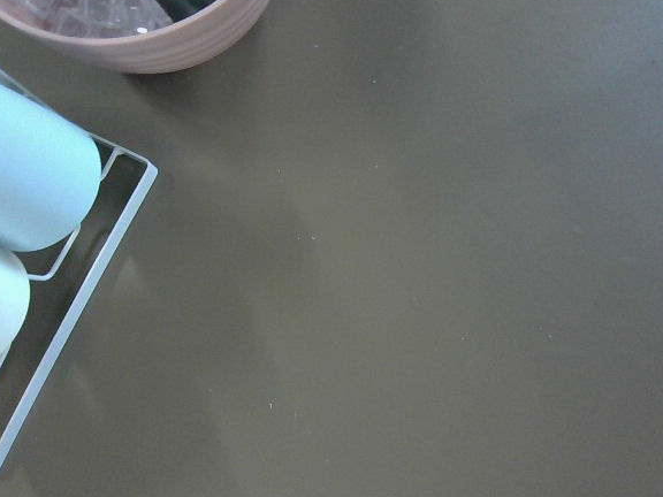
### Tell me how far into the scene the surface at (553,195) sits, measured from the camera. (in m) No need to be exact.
About 0.35 meters.

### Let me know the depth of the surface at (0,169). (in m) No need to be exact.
About 0.24 meters.

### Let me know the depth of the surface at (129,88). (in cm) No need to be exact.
About 38 centimeters.

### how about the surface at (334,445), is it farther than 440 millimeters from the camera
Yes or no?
No.

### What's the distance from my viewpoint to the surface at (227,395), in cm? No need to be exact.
About 34 centimeters.

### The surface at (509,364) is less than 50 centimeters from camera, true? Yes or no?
Yes.

